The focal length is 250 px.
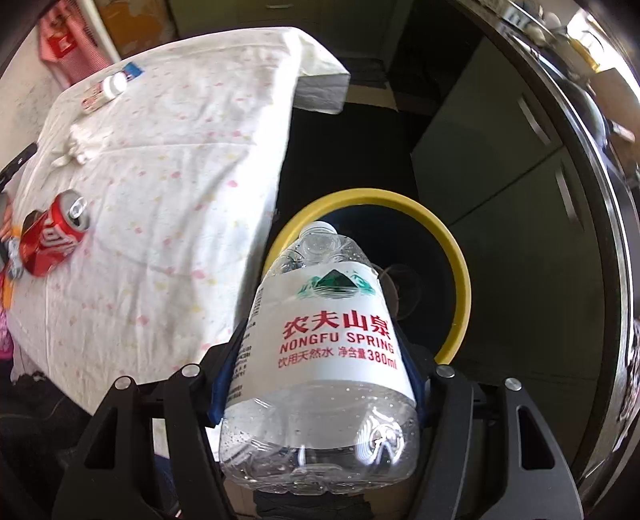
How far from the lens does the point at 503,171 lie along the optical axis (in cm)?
42.5

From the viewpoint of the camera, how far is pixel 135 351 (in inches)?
6.77

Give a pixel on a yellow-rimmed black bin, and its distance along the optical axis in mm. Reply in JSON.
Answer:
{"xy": [456, 256], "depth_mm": 252}

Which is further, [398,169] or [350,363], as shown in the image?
[398,169]

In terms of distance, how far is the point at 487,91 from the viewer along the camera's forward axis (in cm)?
40.4

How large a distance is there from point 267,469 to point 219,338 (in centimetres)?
15.9

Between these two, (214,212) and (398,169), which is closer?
(214,212)

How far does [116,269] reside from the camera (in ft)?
0.610

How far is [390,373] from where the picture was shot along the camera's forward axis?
6.9 centimetres

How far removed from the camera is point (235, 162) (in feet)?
0.697

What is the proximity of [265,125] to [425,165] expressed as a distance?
2.687 feet

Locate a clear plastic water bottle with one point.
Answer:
(320,360)

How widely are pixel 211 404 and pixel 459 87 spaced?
2.874ft

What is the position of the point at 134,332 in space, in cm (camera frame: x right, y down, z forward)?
(-16.9, 6.5, 17.5)

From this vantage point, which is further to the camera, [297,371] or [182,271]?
[182,271]

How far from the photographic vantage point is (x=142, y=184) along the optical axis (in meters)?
0.205

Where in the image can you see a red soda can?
[52,236]

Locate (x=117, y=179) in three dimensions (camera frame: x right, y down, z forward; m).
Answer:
(-0.235, -0.097, 0.206)

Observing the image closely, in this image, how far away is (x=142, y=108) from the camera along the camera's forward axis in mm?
230
